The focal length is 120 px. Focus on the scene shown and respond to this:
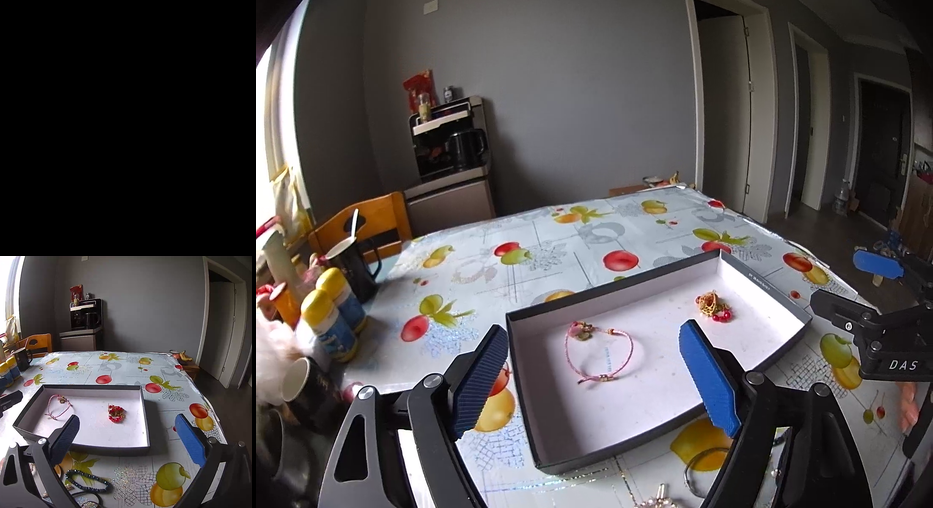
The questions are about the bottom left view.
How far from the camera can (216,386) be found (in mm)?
1655

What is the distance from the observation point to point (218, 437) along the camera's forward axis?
19.3cm

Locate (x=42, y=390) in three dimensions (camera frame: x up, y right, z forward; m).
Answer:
(-0.024, -0.252, 0.297)

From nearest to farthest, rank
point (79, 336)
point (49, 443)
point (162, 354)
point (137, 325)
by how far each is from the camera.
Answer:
point (49, 443), point (162, 354), point (79, 336), point (137, 325)

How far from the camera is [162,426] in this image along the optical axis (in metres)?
0.24

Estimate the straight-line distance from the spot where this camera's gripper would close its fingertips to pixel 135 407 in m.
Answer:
0.16

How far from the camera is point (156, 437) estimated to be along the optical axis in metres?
0.22

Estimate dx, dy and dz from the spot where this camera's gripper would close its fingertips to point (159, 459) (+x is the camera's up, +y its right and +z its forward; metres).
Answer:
(-0.101, 0.059, 0.048)

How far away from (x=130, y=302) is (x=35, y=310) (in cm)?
110.8

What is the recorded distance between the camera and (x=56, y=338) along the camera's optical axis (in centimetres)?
140.2

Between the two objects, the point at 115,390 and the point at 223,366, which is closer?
the point at 115,390

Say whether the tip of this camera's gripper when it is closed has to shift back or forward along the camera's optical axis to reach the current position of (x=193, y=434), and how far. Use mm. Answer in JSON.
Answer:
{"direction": "back", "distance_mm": 58}

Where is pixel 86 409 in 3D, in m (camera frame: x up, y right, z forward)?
(-0.067, -0.098, 0.280)

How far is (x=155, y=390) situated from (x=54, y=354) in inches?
25.02

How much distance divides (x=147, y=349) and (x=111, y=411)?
4.272 ft

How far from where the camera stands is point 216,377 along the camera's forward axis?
1894mm

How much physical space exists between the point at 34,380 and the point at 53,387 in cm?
18.9

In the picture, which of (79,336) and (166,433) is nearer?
(166,433)

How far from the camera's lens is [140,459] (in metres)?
0.18

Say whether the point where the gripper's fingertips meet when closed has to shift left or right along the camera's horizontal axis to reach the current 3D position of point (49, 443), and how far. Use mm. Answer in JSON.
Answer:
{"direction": "left", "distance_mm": 54}

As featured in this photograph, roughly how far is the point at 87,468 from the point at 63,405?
18.5 centimetres

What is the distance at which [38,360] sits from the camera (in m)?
0.59

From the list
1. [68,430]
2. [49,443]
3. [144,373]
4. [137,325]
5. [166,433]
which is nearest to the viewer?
[49,443]

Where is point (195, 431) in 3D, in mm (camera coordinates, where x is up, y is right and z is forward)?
(-37, 52, 73)

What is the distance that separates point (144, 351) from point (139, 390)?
1231mm

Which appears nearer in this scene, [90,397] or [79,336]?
[90,397]

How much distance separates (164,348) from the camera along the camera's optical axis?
1.42m
